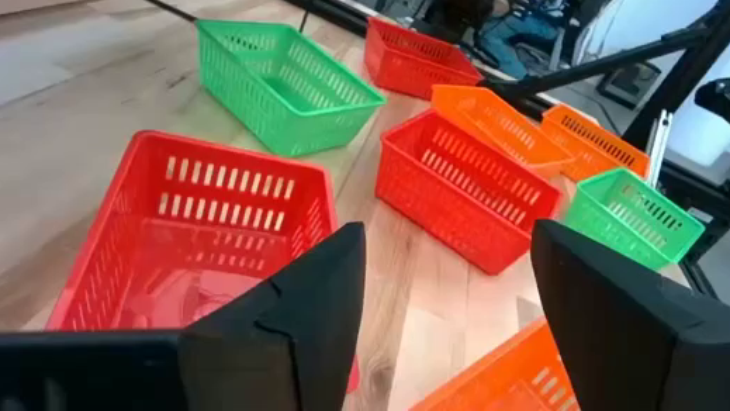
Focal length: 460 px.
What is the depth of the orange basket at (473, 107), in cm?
56.0
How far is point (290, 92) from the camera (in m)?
0.477
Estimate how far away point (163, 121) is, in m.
0.359
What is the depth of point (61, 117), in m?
0.317
